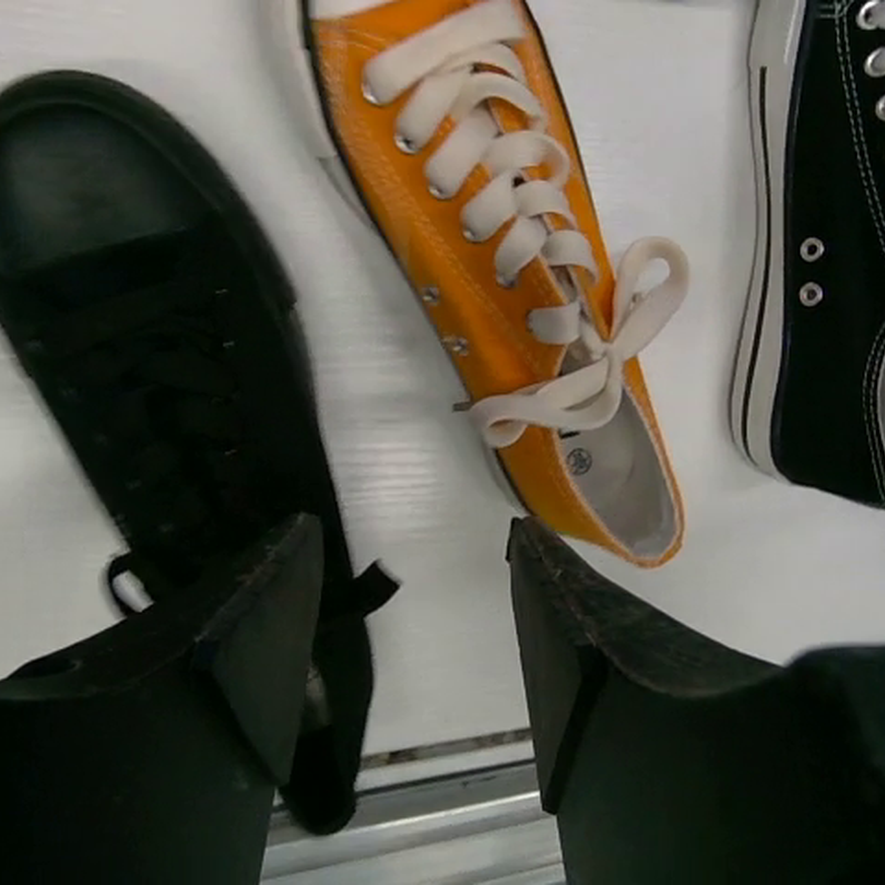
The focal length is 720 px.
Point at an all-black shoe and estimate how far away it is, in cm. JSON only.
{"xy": [131, 275], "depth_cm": 20.6}
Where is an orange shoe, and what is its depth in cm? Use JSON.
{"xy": [430, 106], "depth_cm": 21.2}
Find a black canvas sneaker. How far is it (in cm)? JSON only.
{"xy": [869, 211], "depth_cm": 26.6}
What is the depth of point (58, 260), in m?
0.202
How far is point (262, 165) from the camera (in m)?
0.253
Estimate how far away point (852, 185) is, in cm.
26.8
